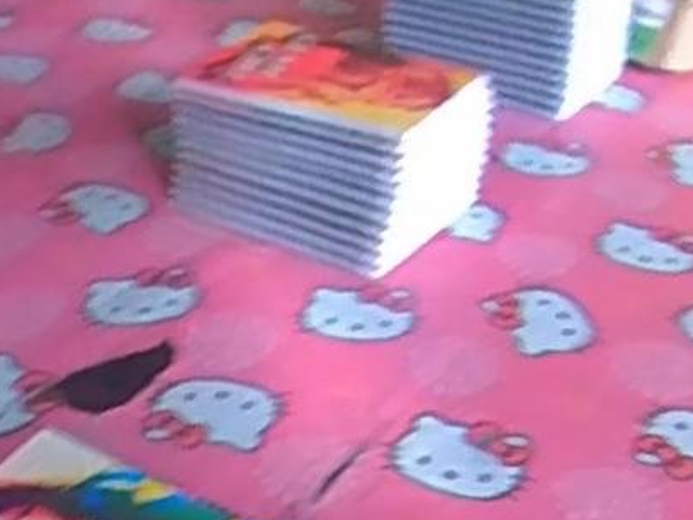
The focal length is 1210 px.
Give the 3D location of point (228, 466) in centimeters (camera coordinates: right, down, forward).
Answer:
(-7.2, 12.5, 72.6)

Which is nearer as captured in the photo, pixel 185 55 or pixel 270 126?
pixel 270 126

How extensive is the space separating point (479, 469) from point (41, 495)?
30.4 cm

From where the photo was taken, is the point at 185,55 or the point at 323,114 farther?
the point at 185,55

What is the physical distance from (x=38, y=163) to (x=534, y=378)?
1.654ft

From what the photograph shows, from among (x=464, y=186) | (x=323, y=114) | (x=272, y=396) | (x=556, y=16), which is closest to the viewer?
(x=272, y=396)

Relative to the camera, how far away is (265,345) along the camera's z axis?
847 millimetres

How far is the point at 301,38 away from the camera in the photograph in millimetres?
1027

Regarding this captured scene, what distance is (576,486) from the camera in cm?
73.3

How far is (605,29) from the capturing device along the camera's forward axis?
126.2 centimetres

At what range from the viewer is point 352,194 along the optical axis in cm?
90.7

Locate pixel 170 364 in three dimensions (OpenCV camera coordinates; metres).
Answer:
(-0.121, 0.072, 0.827)

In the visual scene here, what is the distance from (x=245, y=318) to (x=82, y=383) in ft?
0.439

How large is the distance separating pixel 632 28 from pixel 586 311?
514mm

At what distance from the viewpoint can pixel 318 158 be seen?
0.905 meters

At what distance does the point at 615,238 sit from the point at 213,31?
20.90 inches

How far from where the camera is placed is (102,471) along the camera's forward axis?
1.767ft

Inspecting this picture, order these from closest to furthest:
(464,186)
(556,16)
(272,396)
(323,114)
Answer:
(272,396)
(323,114)
(464,186)
(556,16)

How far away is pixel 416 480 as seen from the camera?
2.385ft

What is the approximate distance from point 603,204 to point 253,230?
317 mm

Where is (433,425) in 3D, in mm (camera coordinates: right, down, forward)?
(56, 106, 769)

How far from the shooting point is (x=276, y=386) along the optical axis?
805mm

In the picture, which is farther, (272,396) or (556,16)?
(556,16)
